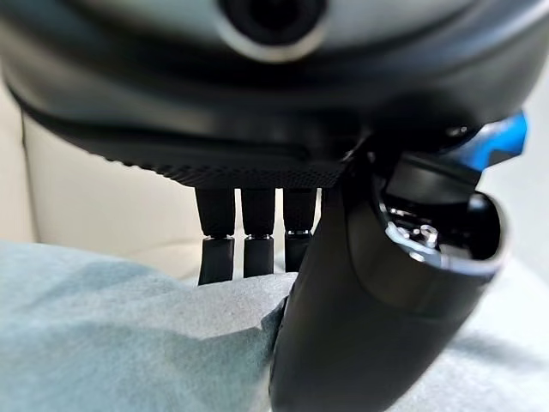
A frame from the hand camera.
distance camera the surface at 316,13
In cm, please. Number only.
4.4
camera to the surface at 334,371 distance pls
In cm, please. Number only.
8.5
How far into the scene is the surface at 166,49, counting from the camera, in cm? Number only.
4.6
Let me know the depth of the surface at 369,64. In cm, please. Number only.
5.2
Find the real distance, not the image one, between the surface at 264,153 and the surface at 334,371. In cm, please. Number only.
7.3
Is the surface at 104,378 nearer the camera than the surface at 264,153, or is it the reverse?
surface at 264,153
